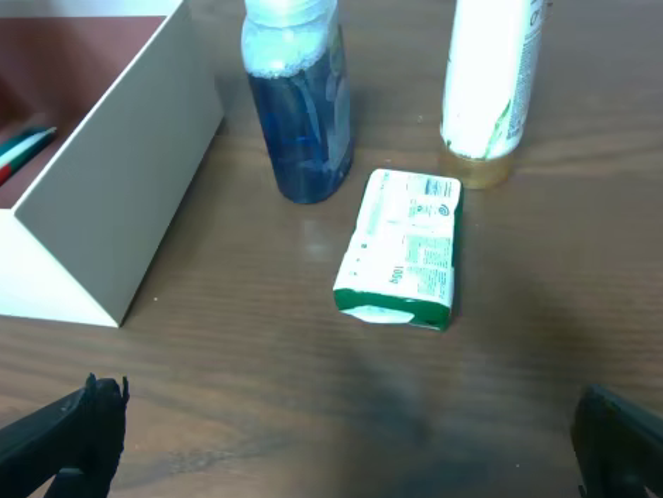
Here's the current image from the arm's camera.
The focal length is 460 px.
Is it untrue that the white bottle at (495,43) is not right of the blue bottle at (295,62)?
yes

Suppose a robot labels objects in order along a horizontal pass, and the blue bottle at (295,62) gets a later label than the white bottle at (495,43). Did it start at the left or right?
right

